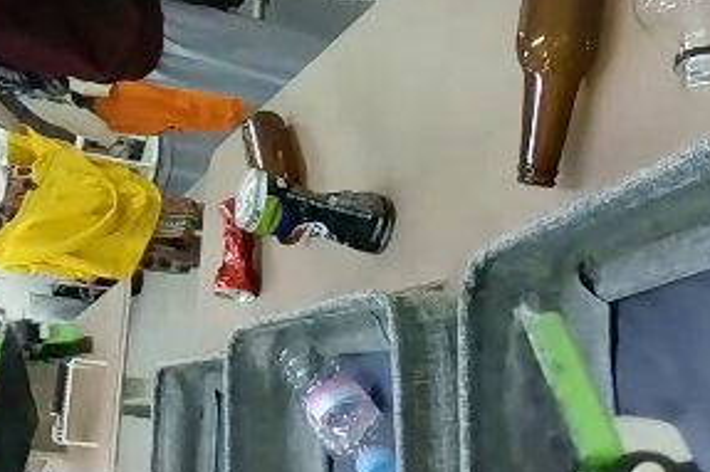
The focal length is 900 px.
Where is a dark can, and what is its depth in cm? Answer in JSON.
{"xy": [278, 208], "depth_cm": 75.3}
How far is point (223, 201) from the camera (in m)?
1.266
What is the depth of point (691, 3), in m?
0.402
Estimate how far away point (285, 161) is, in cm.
102.8
